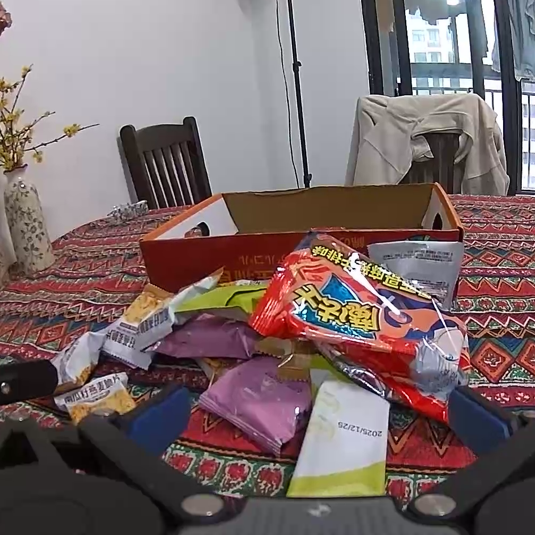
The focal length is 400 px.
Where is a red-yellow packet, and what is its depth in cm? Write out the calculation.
Position in the image: (341, 301)
Opposite edges: (275, 275), (467, 370)
Span in pixels = √((467 − 275)² + (370 − 275)²) = 214 px
True span ≈ 13.3 cm
Distance from the camera = focal length × true span / span in pixels = 400 × 13.3 / 214 = 24.9 cm
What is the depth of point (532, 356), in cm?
27.0
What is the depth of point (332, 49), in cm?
172.5
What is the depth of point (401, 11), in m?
1.667
